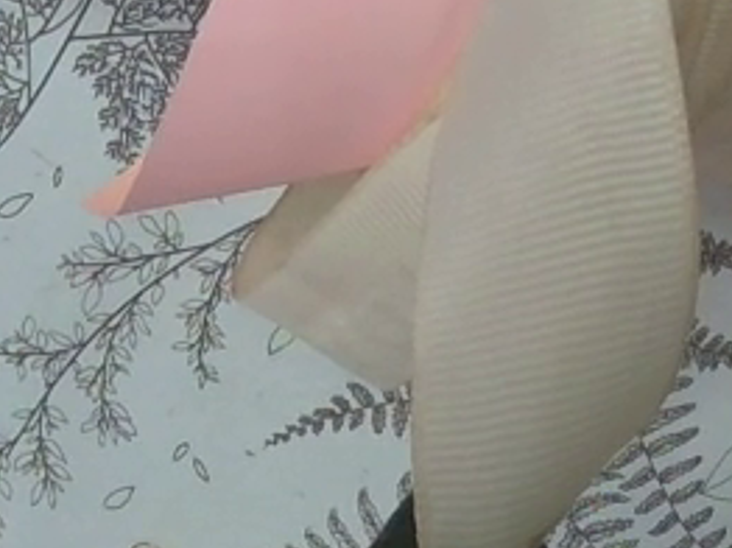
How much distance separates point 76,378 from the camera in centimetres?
22.8

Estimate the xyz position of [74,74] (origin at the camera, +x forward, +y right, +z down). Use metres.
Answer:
(0.216, -0.054, -0.037)

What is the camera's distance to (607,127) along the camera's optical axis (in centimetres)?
8.8

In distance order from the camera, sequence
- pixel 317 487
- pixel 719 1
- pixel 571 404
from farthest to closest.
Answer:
pixel 317 487 → pixel 719 1 → pixel 571 404

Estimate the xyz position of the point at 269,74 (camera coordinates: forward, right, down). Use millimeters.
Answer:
(130, -11, -23)

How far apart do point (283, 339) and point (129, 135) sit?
0.158 feet

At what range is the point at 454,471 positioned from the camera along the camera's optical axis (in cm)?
9.4

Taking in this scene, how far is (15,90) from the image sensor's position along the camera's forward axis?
0.721ft

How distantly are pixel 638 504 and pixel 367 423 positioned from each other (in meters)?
0.054

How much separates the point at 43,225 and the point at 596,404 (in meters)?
0.157

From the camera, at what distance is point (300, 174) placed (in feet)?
0.438

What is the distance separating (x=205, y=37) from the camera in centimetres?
13.0

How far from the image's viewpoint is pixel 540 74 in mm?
92

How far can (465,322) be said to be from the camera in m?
0.092

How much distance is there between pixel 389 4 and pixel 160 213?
0.101 m

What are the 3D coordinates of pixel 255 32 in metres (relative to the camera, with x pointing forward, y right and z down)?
(0.129, -0.012, -0.027)

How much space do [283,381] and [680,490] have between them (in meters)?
0.079

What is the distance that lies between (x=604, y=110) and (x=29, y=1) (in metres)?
0.156

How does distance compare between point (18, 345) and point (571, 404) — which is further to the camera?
point (18, 345)

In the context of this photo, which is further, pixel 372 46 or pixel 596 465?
pixel 372 46

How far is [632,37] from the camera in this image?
0.290ft

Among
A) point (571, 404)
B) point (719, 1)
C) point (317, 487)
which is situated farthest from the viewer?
point (317, 487)
